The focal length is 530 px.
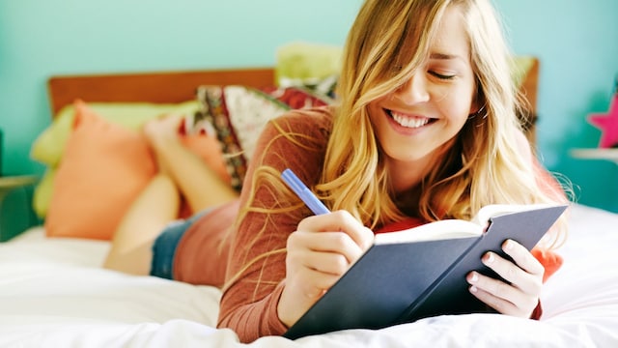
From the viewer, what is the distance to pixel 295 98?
4.73ft

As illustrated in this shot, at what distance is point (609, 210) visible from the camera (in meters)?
2.03

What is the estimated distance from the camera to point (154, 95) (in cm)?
202

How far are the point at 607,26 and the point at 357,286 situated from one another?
1922 mm

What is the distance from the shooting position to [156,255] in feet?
3.80

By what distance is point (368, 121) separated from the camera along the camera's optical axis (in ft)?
2.52

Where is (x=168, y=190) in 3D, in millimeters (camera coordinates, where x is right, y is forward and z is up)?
(-380, 1436, -46)

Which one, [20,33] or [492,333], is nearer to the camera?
[492,333]

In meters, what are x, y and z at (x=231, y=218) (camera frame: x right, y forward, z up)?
(-0.17, 1.13, -0.10)

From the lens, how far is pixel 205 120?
1.52 meters

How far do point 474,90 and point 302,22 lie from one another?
1318mm

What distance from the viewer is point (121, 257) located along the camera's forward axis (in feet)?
3.87

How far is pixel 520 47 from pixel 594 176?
1.85 ft

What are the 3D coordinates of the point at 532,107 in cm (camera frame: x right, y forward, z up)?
(81, 193, 24)

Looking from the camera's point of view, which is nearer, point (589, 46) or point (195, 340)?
point (195, 340)

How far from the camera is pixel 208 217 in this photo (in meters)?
1.14

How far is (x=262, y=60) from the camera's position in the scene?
6.66ft

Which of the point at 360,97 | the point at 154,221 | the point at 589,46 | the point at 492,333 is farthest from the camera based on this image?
the point at 589,46

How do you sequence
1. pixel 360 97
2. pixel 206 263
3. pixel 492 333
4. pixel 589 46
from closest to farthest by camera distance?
pixel 492 333 → pixel 360 97 → pixel 206 263 → pixel 589 46

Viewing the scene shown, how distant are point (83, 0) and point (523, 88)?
162 cm

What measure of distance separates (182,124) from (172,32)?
56 centimetres

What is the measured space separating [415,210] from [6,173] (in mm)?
1793

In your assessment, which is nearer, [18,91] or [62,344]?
[62,344]
